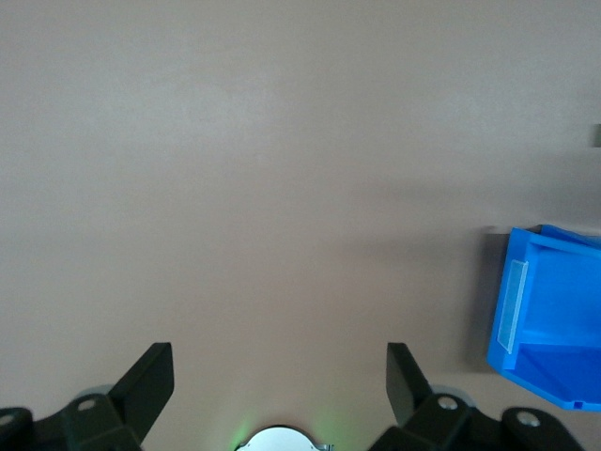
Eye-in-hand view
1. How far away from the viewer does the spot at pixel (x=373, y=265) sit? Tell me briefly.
The camera is 63.5 cm from the spot at pixel (x=373, y=265).
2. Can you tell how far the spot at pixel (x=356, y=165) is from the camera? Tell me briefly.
It's about 59.7 cm away.
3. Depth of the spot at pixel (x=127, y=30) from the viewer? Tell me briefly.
Maybe 56.3 cm.
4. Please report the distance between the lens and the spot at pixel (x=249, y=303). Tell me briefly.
Depth: 66.1 cm.
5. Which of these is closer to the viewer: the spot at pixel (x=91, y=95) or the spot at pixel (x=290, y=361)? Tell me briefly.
Pretty sure it's the spot at pixel (x=91, y=95).
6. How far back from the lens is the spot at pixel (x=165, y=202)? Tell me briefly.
62.4 cm.
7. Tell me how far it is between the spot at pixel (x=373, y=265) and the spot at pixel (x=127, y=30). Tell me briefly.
That's roughly 55.0 cm.
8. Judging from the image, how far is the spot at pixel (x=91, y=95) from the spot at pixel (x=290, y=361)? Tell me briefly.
Best guess: 57.5 cm.
